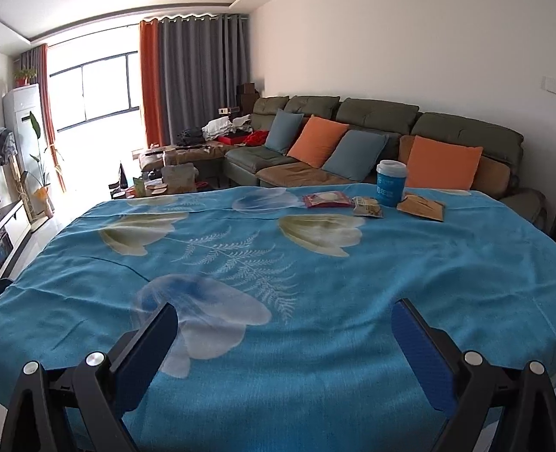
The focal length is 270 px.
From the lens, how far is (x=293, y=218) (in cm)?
42.0

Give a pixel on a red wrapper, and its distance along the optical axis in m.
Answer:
(327, 199), 0.468 m

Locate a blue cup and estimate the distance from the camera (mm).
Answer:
(391,183), 436 mm

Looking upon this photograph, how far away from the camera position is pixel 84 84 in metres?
2.724

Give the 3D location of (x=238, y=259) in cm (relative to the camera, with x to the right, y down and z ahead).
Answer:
(-4.9, 4.2, 32.5)

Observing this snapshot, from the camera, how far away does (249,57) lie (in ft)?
11.593

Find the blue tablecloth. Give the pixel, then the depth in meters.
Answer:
(324,346), 0.204 meters

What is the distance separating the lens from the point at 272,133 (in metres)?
2.416

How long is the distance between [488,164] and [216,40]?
12.690 ft

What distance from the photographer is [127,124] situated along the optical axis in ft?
11.132

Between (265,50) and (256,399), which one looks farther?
(265,50)

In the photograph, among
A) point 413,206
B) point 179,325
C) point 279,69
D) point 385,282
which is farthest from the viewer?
point 279,69

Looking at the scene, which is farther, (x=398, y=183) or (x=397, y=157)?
(x=397, y=157)

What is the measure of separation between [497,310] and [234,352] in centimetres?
27.7

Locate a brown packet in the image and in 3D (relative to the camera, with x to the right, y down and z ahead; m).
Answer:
(422, 207), at (0.256, -0.035, 0.420)

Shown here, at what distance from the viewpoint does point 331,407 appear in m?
0.151

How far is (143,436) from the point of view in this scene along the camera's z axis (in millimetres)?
123

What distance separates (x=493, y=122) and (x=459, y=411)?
1.789m

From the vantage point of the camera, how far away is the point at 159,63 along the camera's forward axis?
9.762ft

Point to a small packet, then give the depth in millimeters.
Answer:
(368, 207), 426 millimeters

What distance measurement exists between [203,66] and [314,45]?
1835mm

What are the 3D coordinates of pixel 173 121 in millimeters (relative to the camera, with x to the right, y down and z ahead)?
(-1526, -1521, 3431)
